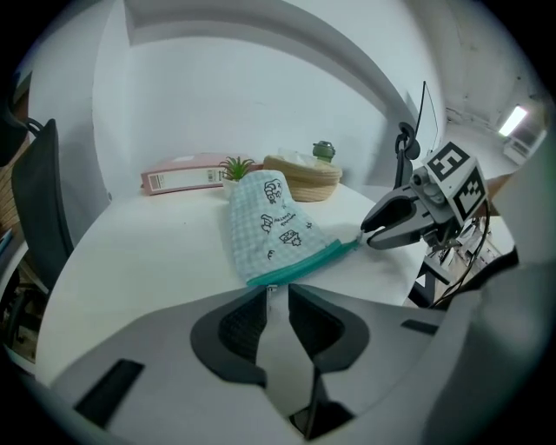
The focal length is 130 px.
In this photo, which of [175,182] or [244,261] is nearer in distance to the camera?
[244,261]

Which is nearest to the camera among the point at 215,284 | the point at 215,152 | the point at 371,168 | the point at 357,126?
the point at 215,284

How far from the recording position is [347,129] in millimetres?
722

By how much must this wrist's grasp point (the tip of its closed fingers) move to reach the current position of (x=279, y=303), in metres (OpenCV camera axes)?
(-0.007, 0.025, 0.003)

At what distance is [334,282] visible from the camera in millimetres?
138

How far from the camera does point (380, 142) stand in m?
0.93

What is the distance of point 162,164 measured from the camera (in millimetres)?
268

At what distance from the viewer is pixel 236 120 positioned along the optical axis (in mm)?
464

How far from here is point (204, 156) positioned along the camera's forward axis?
397 mm

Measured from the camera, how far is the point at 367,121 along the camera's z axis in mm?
740

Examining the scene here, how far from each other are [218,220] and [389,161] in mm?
1836

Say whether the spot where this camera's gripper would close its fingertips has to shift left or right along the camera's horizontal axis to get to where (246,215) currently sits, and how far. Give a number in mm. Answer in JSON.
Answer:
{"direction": "left", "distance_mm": 50}

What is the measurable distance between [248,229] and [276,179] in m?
0.09

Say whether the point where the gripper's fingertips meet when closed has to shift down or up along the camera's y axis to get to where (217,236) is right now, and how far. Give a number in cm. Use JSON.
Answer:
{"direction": "up", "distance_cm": 3.1}

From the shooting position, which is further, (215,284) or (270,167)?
(270,167)

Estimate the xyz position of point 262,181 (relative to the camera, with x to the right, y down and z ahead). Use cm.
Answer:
(-2.3, -5.9, 18.9)

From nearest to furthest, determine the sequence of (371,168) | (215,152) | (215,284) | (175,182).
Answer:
(215,284)
(175,182)
(215,152)
(371,168)

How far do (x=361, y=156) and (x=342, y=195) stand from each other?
0.84m

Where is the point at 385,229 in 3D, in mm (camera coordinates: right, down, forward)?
(157, 13, 161)

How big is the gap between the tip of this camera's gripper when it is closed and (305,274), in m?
0.03

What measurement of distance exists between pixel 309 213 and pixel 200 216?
21.2cm

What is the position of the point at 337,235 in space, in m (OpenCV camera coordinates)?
(0.104, 0.025, 0.219)

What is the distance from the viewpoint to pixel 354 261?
169 millimetres

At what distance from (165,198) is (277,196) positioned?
0.27m

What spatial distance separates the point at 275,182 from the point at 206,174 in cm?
20.9

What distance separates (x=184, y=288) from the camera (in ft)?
0.35

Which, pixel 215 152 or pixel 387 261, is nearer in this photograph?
pixel 387 261
